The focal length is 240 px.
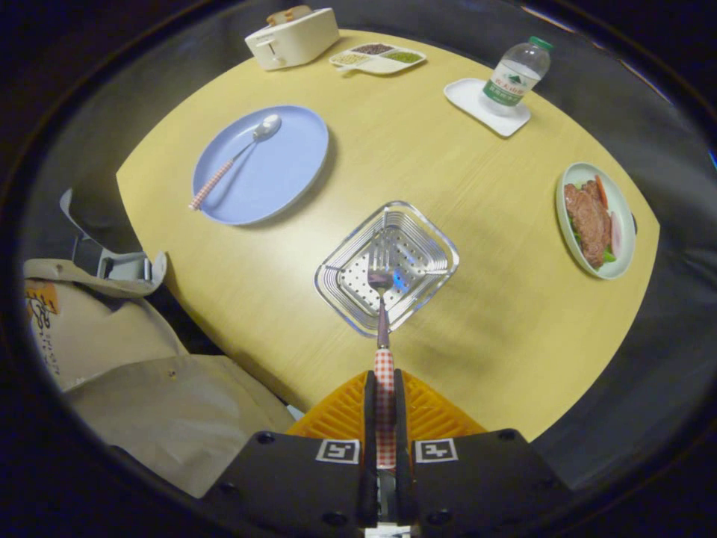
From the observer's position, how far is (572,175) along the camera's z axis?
0.235 metres

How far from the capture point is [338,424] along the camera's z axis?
8.4 centimetres

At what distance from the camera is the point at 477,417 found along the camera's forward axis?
26.6 centimetres

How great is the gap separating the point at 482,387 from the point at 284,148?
18.47 inches

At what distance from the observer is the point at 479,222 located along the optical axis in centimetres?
27.3

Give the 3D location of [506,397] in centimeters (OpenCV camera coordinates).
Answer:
(21.1, 21.7, 26.4)

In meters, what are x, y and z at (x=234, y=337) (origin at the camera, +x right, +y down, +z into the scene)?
(-0.180, 0.107, 0.304)

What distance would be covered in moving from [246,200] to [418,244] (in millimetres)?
234

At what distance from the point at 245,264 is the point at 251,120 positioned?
0.815 feet

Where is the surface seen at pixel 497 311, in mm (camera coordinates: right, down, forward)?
(175, 61, 269)

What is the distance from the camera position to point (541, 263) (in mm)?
260

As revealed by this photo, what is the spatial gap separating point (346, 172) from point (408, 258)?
152 millimetres

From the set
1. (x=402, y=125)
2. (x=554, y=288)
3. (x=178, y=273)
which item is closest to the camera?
(x=554, y=288)

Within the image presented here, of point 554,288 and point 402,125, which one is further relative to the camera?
point 402,125

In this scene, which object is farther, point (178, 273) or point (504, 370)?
point (178, 273)

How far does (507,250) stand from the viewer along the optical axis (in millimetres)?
268

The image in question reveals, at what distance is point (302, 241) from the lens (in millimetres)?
295

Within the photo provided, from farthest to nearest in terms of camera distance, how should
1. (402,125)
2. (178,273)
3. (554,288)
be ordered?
(178,273)
(402,125)
(554,288)

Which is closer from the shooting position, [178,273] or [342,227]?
[342,227]

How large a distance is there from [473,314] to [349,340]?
0.516ft

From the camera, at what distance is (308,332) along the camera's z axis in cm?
29.1

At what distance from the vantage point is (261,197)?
0.293 m

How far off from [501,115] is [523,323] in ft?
1.210
